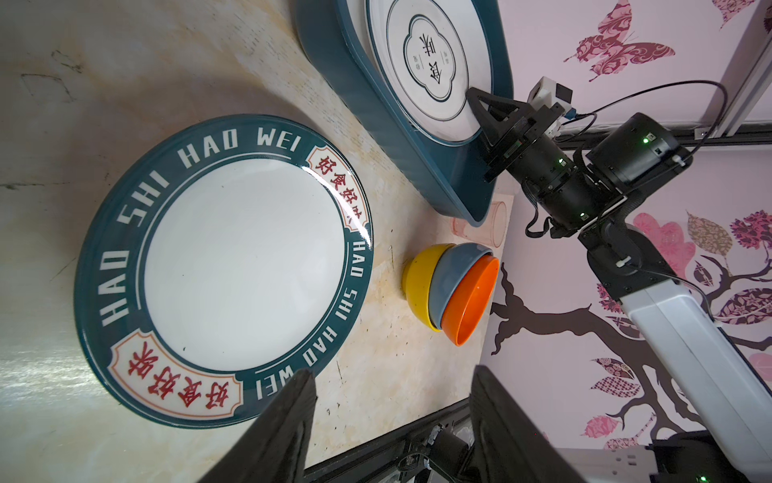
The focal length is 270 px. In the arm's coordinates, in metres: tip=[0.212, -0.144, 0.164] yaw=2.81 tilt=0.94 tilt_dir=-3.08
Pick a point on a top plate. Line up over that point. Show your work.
Top plate: at (226, 262)
Spot straight below the gripper: (215, 290)
Gap right in the image ≈ 0.008 m
Gap up in the image ≈ 0.017 m
Image right, in the arm's axes = (cos(yaw), sin(yaw)) = (cos(2.81), sin(2.81)) = (-0.946, 0.326)
Image up, in the arm's axes = (-sin(yaw), cos(yaw)) = (-0.326, -0.946)
Move = gap right · image right + gap up · image up = 0.008 · (-0.946, 0.326) + 0.017 · (-0.326, -0.946) = (-0.013, -0.013) m
New position = tip + move = (0.212, -0.144) + (-0.013, -0.013) = (0.199, -0.157) m
Distance to move = √((-0.013)² + (-0.013)²) = 0.018 m
Lined up before moving (within 0.02 m)? 0.018 < 0.02, so yes
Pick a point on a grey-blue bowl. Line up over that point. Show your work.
Grey-blue bowl: at (456, 260)
Spot straight below the gripper: (215, 290)
Gap right in the image ≈ 0.225 m
Gap up in the image ≈ -0.014 m (as if seen from straight overhead; perspective puts the point's pixel above the landing spot)
Image right, in the arm's axes = (cos(yaw), sin(yaw)) = (cos(2.81), sin(2.81)) = (-0.946, 0.326)
Image up, in the arm's axes = (-sin(yaw), cos(yaw)) = (-0.326, -0.946)
Move = gap right · image right + gap up · image up = 0.225 · (-0.946, 0.326) + (-0.014) · (-0.326, -0.946) = (-0.208, 0.087) m
New position = tip + move = (0.212, -0.144) + (-0.208, 0.087) = (0.004, -0.057) m
Distance to move = √((-0.208)² + 0.087²) = 0.225 m
Lined up before moving (within 0.02 m)? 0.225 ≥ 0.02, so no
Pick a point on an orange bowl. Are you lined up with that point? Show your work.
Orange bowl: at (462, 310)
Spot straight below the gripper: (215, 290)
Gap right in the image ≈ 0.202 m
Gap up in the image ≈ -0.058 m
Image right, in the arm's axes = (cos(yaw), sin(yaw)) = (cos(2.81), sin(2.81)) = (-0.946, 0.326)
Image up, in the arm's axes = (-sin(yaw), cos(yaw)) = (-0.326, -0.946)
Move = gap right · image right + gap up · image up = 0.202 · (-0.946, 0.326) + (-0.058) · (-0.326, -0.946) = (-0.172, 0.121) m
New position = tip + move = (0.212, -0.144) + (-0.172, 0.121) = (0.040, -0.023) m
Distance to move = √((-0.172)² + 0.121²) = 0.210 m
Lined up (within 0.02 m)? 0.210 ≥ 0.02, so no
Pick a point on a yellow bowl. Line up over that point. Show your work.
Yellow bowl: at (419, 270)
Spot straight below the gripper: (215, 290)
Gap right in the image ≈ 0.218 m
Gap up in the image ≈ -0.032 m (as if seen from straight overhead; perspective puts the point's pixel above the landing spot)
Image right, in the arm's axes = (cos(yaw), sin(yaw)) = (cos(2.81), sin(2.81)) = (-0.946, 0.326)
Image up, in the arm's axes = (-sin(yaw), cos(yaw)) = (-0.326, -0.946)
Move = gap right · image right + gap up · image up = 0.218 · (-0.946, 0.326) + (-0.032) · (-0.326, -0.946) = (-0.196, 0.101) m
New position = tip + move = (0.212, -0.144) + (-0.196, 0.101) = (0.016, -0.043) m
Distance to move = √((-0.196)² + 0.101²) = 0.220 m
Lined up before moving (within 0.02 m)? 0.220 ≥ 0.02, so no
